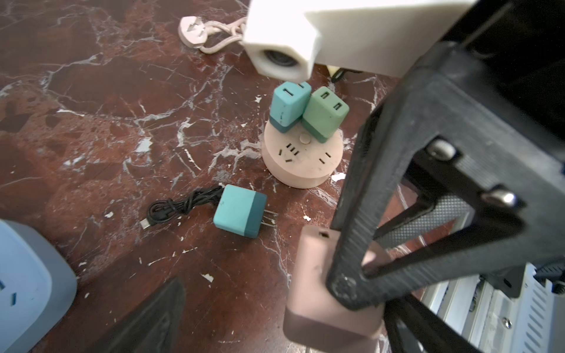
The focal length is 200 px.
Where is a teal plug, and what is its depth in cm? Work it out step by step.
Position in the image: (238, 217)
Edges: (218, 205), (262, 217)
Apparent size = sqrt((262 - 218)^2 + (217 - 205)^2) = 46 px
Actual size: about 4.4 cm
Distance from the camera = focal length * actual size / apparent size = 200 * 4.4 / 46 = 19.1 cm
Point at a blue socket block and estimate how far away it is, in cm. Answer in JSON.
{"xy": [291, 96], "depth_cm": 20.8}
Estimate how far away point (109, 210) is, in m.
0.196
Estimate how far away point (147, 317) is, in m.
0.071
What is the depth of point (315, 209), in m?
0.240
